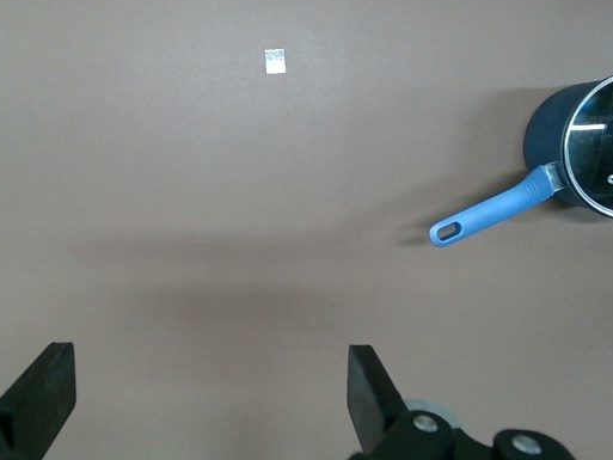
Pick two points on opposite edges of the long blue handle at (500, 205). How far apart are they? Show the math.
Real size ~ 15.9 cm
Endpoints: (432, 243), (550, 179)
Apparent size = sqrt((550 - 432)**2 + (243 - 179)**2) = 134 px
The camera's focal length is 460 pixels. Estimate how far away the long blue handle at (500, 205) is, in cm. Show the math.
Depth = focal length * real size / apparent size = 460 * 15.9 / 134 = 54.6 cm
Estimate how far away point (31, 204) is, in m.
0.610
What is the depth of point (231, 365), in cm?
62.6
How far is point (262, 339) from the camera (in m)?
0.623
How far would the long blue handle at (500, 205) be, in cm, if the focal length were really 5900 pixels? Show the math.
Depth = focal length * real size / apparent size = 5900 * 15.9 / 134 = 700.1 cm
